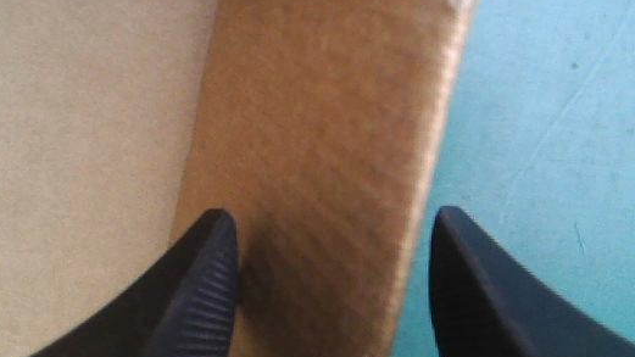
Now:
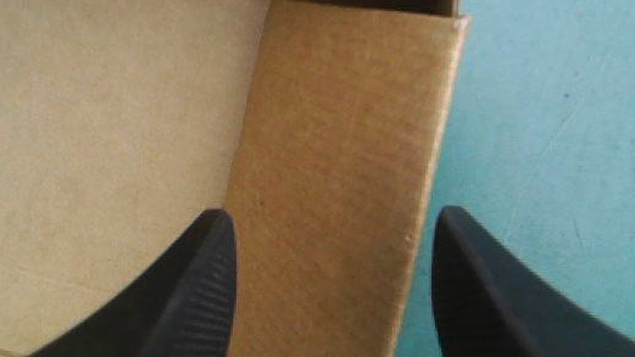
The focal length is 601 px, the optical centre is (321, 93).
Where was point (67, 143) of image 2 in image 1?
out of view
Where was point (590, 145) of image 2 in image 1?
[601, 129]
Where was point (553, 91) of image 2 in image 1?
[558, 60]
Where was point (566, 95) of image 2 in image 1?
[573, 65]
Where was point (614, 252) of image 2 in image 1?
[623, 261]
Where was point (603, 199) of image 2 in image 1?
[614, 196]
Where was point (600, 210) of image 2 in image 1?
[608, 210]
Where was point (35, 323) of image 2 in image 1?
out of view
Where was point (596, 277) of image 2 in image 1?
[600, 291]
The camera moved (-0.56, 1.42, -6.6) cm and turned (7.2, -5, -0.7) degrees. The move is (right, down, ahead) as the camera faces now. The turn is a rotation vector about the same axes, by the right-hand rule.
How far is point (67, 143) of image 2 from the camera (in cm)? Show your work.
Same point in image 1: out of view, so can't triangulate
Depth by eye ≈ 25.2 cm
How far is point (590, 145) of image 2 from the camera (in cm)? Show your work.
Same point in image 1: (601, 129)
Lens distortion: small
Corrected for the turn = (601, 129) rotated by (-7.2, 5, 0.7) degrees = (672, 213)
Parallax in x = 672 - 590 = 82 px
Pixels from centre = 672 - 321 = 351 px
Depth = (focal length × move right - pixels from centre × move ahead) / parallax = (601 × (-0.56) - 351 × (-6.6)) / 82 = (-336.56 - (-2316.6)) / 82 = 1980.04 / 82 = 24.1 cm
